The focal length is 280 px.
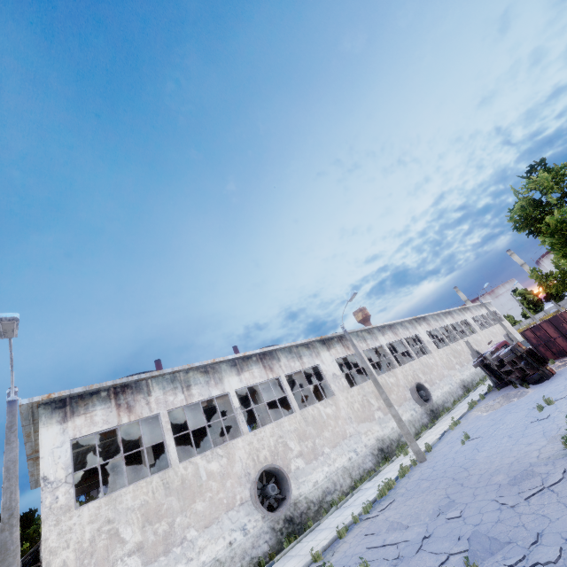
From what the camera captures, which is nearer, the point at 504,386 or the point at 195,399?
the point at 195,399

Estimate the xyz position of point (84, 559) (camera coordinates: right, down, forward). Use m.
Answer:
(-7.30, 10.13, 10.41)

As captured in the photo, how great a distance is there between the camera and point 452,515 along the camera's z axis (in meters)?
8.82

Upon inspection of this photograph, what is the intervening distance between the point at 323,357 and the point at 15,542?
757 inches

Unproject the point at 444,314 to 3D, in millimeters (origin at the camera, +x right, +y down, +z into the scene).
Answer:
(24141, 4722, 42562)

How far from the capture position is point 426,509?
9961 mm

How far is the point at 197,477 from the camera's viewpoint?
13.8 m

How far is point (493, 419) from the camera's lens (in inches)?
667

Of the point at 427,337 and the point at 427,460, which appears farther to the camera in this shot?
the point at 427,337

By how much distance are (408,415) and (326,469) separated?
10.8m

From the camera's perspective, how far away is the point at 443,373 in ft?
104

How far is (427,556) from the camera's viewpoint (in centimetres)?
750

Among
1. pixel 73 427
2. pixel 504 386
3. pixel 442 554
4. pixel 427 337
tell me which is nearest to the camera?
pixel 442 554

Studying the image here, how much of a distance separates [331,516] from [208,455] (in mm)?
7276

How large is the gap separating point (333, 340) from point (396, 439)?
8896mm

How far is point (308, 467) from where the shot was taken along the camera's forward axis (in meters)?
17.0

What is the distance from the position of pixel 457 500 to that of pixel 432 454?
7759 mm

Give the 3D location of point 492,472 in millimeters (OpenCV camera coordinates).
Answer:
(7618, 6906, 10352)

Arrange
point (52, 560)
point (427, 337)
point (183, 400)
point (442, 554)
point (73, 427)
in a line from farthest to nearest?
point (427, 337) → point (183, 400) → point (73, 427) → point (52, 560) → point (442, 554)

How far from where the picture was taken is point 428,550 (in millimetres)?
7738

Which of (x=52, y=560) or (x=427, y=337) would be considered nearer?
(x=52, y=560)

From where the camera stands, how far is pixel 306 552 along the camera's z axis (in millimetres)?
12023

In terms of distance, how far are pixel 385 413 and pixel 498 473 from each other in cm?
1370
